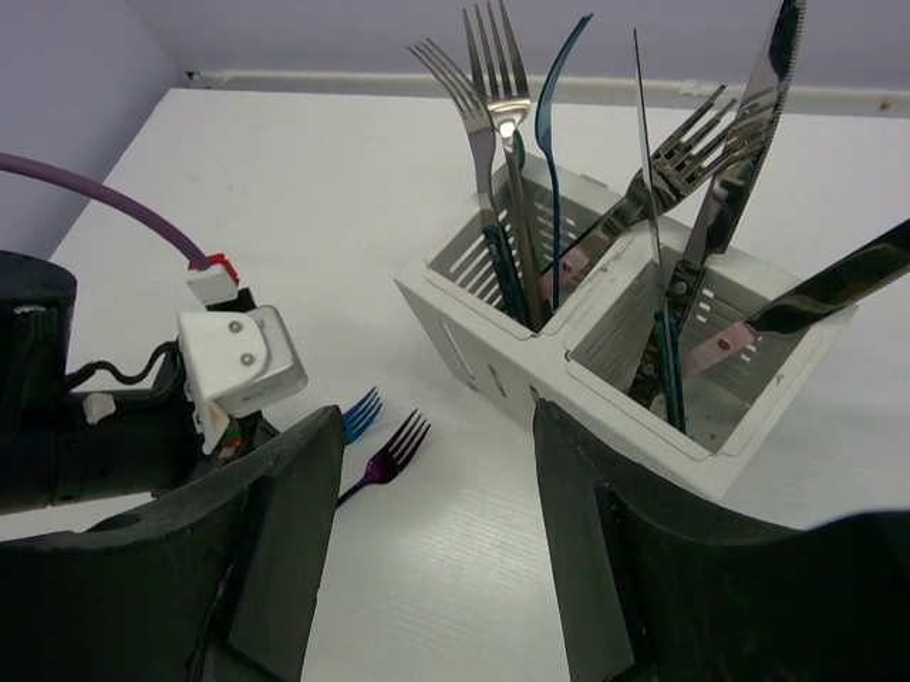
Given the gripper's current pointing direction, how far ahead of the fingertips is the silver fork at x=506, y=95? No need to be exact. That'd be 19 cm.
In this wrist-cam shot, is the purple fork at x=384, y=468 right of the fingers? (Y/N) N.
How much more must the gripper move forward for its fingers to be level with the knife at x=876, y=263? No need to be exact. Close to 7 cm.
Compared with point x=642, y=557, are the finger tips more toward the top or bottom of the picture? The finger tips are nearer the top of the picture than point x=642, y=557.
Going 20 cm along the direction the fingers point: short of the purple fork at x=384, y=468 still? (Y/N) N.
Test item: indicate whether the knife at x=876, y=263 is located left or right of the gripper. Right for the knife at x=876, y=263.
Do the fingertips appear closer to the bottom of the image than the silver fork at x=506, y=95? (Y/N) Y.
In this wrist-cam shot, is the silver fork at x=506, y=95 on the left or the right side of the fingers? Confirmed: right.
